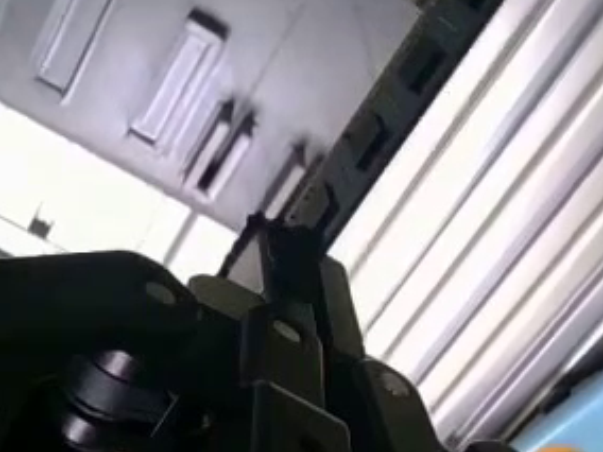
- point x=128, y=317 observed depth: 10 centimeters
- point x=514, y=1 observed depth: 36 centimeters
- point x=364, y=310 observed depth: 41 centimeters
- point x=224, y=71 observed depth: 36 centimeters
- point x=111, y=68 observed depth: 36 centimeters
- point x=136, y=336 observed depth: 10 centimeters
